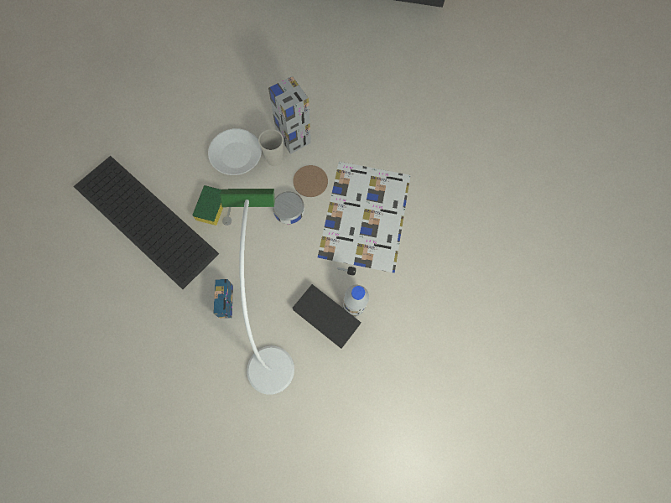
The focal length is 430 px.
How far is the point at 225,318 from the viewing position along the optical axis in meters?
1.098

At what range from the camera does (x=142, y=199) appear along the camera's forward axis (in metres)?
1.176

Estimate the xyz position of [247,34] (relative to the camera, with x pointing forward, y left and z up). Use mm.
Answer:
(1379, 282, 692)

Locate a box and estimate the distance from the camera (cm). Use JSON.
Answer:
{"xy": [326, 316], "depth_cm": 107.0}

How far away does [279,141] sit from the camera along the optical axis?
1.188 metres

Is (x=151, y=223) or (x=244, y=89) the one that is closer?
(x=151, y=223)

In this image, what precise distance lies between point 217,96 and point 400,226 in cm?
67.7

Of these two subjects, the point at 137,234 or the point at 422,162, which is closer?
the point at 137,234

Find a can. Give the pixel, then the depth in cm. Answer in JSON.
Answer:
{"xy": [288, 208], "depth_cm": 116.0}

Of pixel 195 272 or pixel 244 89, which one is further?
pixel 244 89

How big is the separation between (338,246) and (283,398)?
1.352ft

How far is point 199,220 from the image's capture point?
116.7cm

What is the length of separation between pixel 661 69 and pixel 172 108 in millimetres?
1538

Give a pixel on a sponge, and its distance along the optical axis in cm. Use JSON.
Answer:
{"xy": [208, 205], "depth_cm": 115.7}

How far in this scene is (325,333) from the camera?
1057mm

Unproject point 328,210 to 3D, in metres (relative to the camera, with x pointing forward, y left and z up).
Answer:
(1.199, 0.020, 0.113)

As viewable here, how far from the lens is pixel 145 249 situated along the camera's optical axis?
1.133 m

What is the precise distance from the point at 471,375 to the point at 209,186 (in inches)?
33.13

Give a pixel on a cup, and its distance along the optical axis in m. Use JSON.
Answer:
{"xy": [270, 143], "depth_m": 1.209}

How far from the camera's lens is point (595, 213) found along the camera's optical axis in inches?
47.97

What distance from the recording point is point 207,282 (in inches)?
44.40
